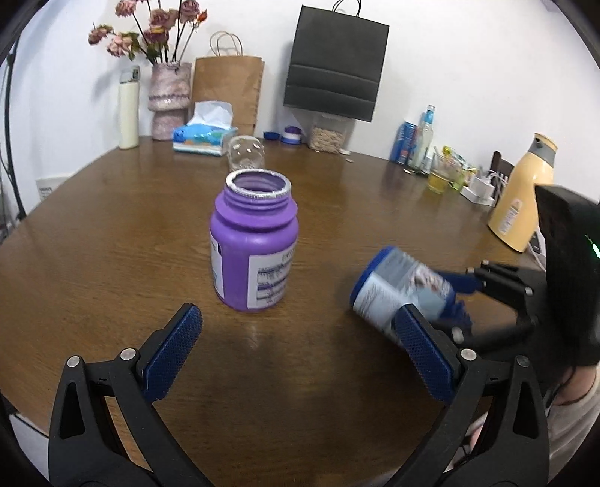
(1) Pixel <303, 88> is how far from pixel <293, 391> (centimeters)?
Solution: 63.4 cm
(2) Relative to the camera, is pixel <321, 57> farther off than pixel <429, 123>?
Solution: Nope
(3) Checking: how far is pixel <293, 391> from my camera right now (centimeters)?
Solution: 13.0 cm
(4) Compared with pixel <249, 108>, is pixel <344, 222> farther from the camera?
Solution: Nope
